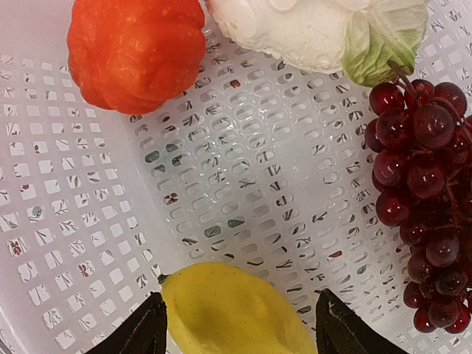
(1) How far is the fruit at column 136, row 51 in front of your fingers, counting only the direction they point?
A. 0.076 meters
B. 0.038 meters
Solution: B. 0.038 meters
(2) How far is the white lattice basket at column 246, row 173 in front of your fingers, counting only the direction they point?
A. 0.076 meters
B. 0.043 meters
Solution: A. 0.076 meters
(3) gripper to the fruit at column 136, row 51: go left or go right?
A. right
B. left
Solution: B. left
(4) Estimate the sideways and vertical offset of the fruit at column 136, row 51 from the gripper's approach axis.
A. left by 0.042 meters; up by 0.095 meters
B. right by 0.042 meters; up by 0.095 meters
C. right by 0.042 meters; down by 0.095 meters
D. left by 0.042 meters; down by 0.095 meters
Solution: A. left by 0.042 meters; up by 0.095 meters
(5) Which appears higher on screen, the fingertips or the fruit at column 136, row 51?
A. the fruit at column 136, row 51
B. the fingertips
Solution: A. the fruit at column 136, row 51
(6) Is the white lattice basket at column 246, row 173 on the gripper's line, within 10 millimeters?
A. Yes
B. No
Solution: B. No
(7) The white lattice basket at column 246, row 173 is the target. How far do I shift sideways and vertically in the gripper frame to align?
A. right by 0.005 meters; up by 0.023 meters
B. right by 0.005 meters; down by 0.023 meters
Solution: A. right by 0.005 meters; up by 0.023 meters
